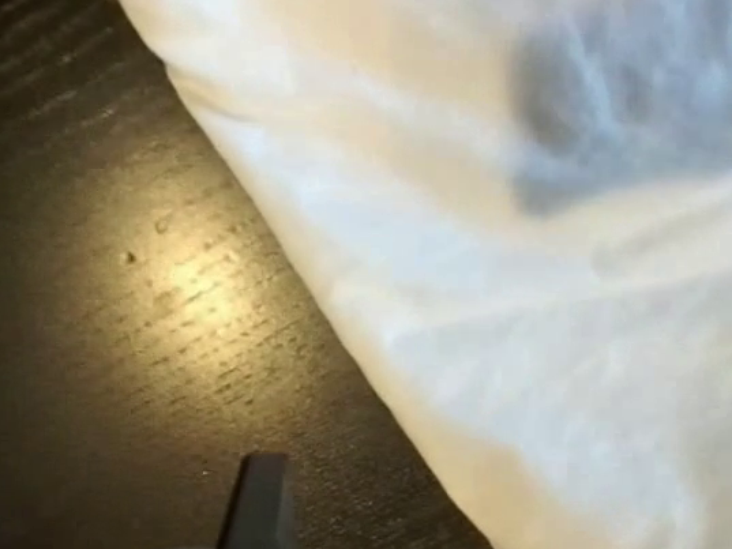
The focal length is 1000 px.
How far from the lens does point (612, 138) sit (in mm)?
239

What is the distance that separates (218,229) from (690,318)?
128 millimetres

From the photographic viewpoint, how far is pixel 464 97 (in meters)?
0.234

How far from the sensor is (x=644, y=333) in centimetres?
25.0

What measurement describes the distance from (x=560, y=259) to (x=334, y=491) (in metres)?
0.101

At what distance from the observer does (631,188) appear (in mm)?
243

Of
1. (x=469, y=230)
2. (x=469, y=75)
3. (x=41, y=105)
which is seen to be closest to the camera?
(x=469, y=75)

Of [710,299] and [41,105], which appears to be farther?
[41,105]

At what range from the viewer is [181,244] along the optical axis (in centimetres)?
28.2

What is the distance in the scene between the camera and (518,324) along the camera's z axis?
0.841 ft

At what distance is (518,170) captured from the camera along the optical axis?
24.3cm

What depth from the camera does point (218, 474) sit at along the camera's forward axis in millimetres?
301

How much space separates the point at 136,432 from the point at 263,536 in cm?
18.3

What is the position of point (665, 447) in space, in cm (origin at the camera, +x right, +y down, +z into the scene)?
(7.5, 4.4, 24.7)

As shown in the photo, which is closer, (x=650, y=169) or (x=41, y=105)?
(x=650, y=169)

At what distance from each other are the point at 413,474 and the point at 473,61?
0.124m

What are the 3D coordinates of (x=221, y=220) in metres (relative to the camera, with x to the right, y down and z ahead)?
(-0.040, -0.015, 0.279)

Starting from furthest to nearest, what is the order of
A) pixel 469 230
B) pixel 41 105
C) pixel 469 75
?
1. pixel 41 105
2. pixel 469 230
3. pixel 469 75

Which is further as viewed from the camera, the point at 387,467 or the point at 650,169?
the point at 387,467

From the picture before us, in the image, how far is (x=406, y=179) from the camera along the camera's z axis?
0.246 metres

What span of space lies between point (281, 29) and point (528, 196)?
0.231 feet

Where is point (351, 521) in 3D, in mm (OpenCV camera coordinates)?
(-5, 75, 299)
